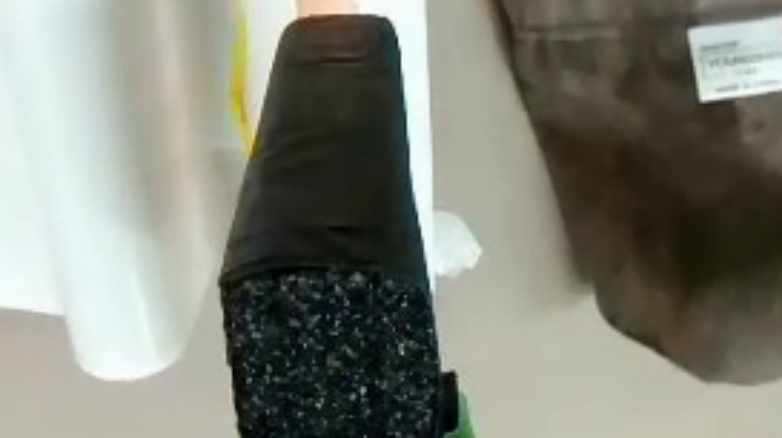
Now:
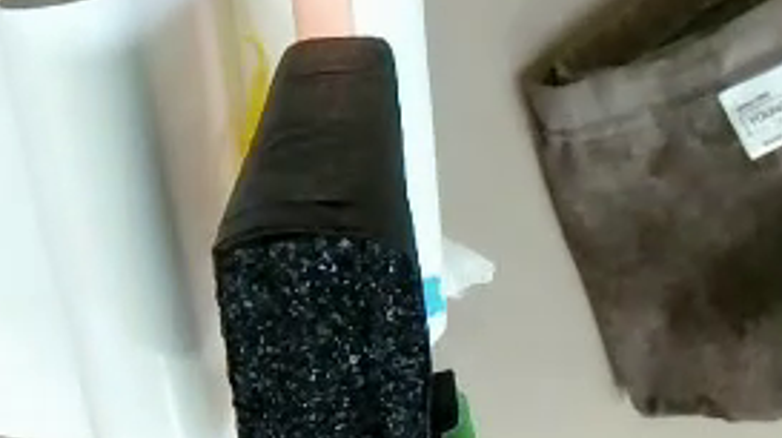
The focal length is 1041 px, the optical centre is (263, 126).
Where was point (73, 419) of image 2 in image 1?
[41, 286]
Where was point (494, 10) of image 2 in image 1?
out of view
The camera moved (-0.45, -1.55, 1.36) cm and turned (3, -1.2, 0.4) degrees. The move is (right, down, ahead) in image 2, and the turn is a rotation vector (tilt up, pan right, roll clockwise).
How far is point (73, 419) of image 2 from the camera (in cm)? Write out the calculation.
Match in image 1: (41, 286)
Lens distortion: too large to triangulate
Estimated depth: about 21.5 cm
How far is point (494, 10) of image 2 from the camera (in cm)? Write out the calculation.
Match in image 1: out of view, so can't triangulate
Estimated depth: about 31.2 cm
